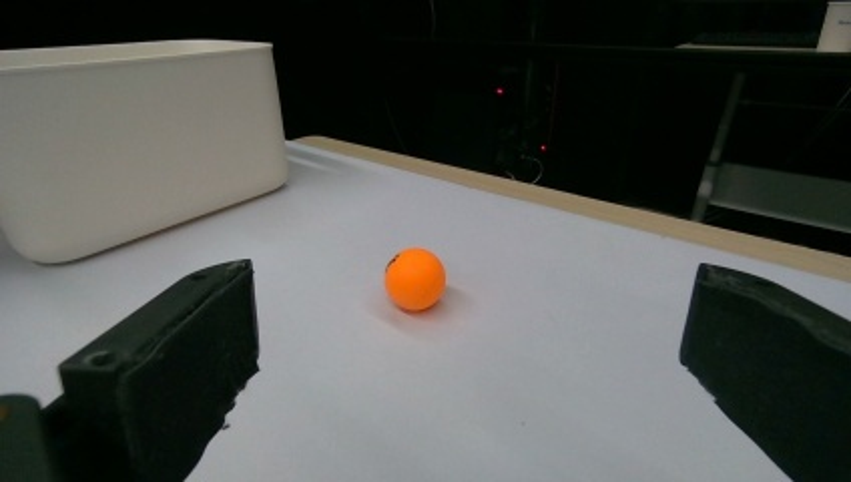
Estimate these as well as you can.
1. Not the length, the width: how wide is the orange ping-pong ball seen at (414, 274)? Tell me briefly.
Roughly 3.6 cm.
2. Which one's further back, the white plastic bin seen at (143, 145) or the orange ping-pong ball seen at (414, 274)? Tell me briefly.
The white plastic bin sits farther back.
